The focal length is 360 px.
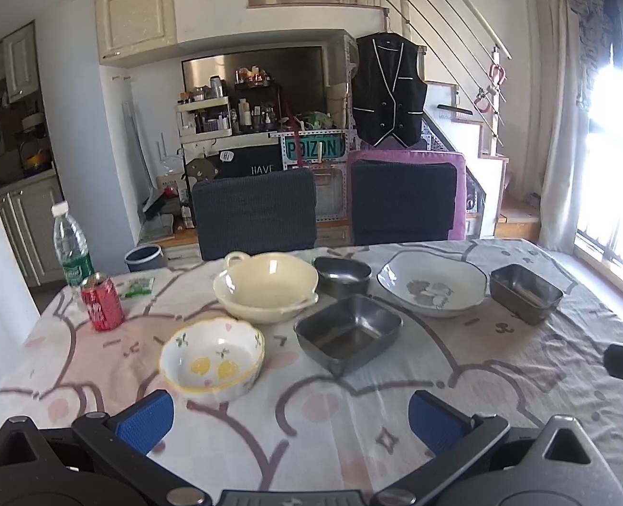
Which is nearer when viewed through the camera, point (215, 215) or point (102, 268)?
point (215, 215)

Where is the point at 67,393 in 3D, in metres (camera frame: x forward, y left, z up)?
(0.420, 0.373, -0.201)

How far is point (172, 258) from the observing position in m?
2.239

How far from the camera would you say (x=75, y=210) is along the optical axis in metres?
1.979

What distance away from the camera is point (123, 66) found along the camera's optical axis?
1.942 meters

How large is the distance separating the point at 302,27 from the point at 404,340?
1897 millimetres

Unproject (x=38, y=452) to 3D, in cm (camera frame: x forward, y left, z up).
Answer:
(5.6, 6.4, -4.4)

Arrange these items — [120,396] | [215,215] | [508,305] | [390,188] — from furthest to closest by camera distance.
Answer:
[390,188]
[215,215]
[508,305]
[120,396]

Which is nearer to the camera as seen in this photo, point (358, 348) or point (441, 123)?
point (358, 348)

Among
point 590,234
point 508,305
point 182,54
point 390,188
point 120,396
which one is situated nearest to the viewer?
point 120,396

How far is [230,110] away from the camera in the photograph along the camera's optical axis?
6.869 feet

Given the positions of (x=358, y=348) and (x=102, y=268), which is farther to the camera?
(x=102, y=268)

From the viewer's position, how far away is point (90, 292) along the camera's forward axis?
0.532 meters

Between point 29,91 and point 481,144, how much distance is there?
9.943 feet

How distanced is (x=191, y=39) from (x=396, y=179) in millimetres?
1438

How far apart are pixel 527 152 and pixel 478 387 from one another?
3.109 m

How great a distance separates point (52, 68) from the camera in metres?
1.555

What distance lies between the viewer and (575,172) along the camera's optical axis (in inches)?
89.43

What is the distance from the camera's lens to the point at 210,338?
0.512m

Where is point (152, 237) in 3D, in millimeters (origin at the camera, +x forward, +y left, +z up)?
(2290, 1085, 135)

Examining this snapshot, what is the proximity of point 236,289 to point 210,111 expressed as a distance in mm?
1823

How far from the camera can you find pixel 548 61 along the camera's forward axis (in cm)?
224.6

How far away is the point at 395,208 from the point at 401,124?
3.465 feet
